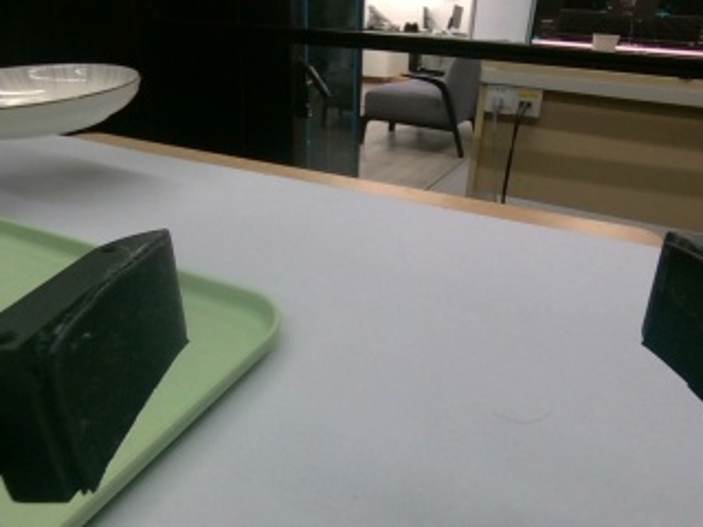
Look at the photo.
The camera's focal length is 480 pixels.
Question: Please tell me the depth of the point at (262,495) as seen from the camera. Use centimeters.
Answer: 17.6cm.

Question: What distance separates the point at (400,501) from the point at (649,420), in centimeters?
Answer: 12.0cm.

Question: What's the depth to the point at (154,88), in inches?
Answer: 50.7in.

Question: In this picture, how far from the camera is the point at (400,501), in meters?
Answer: 0.172m.

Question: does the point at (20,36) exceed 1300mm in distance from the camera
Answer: No.

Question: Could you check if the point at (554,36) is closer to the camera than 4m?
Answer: Yes.

